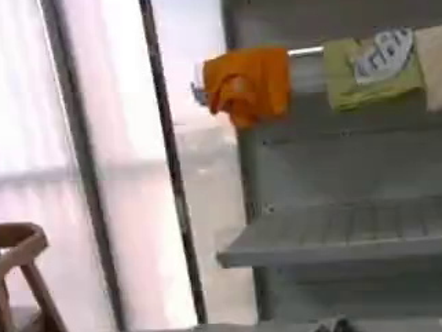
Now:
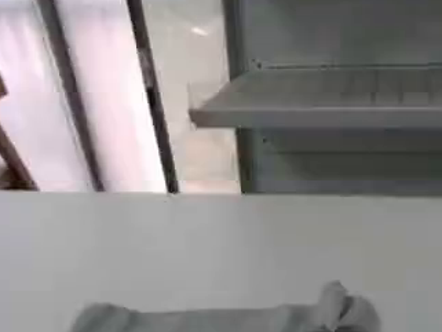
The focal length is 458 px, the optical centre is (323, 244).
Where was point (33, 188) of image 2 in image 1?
[63, 330]
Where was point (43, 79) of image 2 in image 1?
[78, 231]
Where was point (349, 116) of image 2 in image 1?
[354, 249]
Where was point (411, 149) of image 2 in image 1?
[412, 271]
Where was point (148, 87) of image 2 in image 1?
[182, 233]
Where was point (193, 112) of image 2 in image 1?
[218, 255]
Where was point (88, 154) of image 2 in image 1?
[114, 295]
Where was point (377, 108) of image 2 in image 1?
[379, 240]
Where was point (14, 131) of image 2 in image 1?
[51, 279]
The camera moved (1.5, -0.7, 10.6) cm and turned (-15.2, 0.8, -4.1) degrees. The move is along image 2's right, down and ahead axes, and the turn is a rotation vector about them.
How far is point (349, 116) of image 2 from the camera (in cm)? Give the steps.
Match in image 1: (354, 249)
Lens distortion: small
With the camera's turn undone = (354, 249) rotated by (15.2, -0.8, 4.1) degrees = (352, 127)
Parallax in y = 127 - 116 = 11 px
Pixels from centre = 127 - 244 = -117 px
Depth = (focal length * move down - pixels from centre * move ahead) / parallax = (458 * (-0.7) - (-117) * 10.6) / 11 = (-320.6 - (-1240.2)) / 11 = 919.6 / 11 = 83.6 cm
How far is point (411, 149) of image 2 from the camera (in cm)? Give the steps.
Match in image 1: (412, 271)
Lens distortion: small
With the camera's turn undone = (412, 271) rotated by (15.2, -0.8, 4.1) degrees = (409, 155)
Parallax in y = 155 - 149 = 6 px, too small to triangulate
Estimated depth ≈ 122.7 cm
